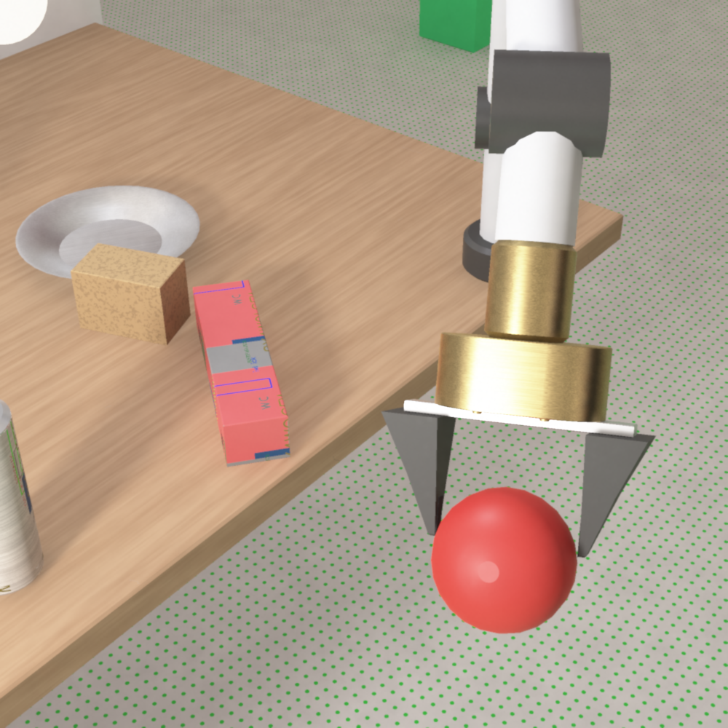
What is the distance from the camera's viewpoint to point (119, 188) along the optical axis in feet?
4.001

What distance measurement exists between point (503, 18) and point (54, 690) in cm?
103.9

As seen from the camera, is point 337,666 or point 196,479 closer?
point 196,479

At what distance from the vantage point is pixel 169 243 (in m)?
1.159

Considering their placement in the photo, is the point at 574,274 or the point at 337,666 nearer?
the point at 574,274

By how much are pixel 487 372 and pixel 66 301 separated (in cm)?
58.2

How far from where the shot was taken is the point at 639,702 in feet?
5.101

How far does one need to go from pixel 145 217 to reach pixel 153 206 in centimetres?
1.3

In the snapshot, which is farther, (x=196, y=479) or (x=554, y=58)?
(x=196, y=479)

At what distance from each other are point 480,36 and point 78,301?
89.41 inches

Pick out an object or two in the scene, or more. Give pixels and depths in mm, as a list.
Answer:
- box [131,293]: 1024 mm

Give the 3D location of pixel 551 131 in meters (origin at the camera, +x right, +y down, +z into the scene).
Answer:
(0.091, -0.113, 0.613)

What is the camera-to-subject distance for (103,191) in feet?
3.992

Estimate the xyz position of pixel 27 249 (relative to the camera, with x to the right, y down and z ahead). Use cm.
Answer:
(-30.4, -10.4, 113.6)

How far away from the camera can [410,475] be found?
25.53 inches

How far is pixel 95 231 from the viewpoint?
1.186m

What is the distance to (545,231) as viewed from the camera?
61.6 cm

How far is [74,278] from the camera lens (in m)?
1.035
